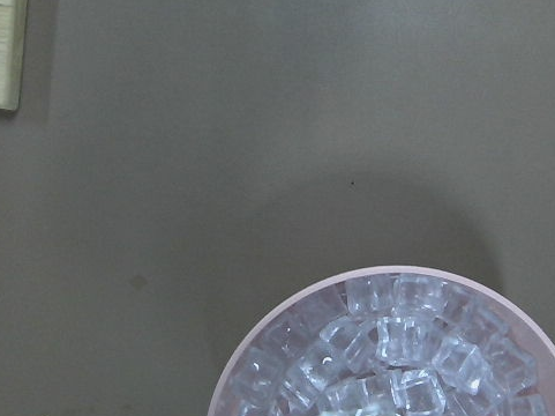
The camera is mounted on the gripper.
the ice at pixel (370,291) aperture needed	2cm
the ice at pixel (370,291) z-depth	28cm
